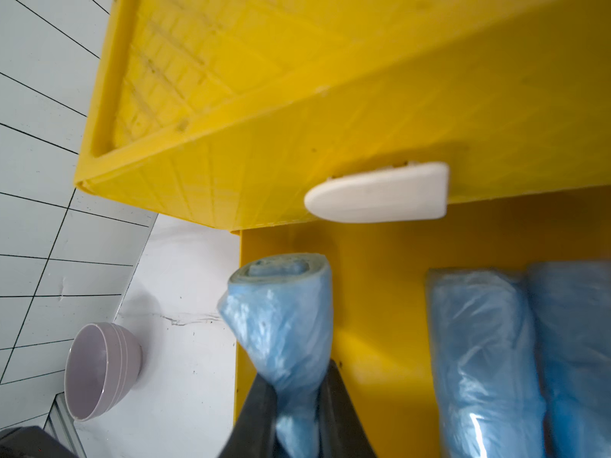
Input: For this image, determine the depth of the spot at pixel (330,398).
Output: About 7.3 centimetres.
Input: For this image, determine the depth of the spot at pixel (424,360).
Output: About 15.7 centimetres.
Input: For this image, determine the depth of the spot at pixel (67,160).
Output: About 38.0 centimetres.
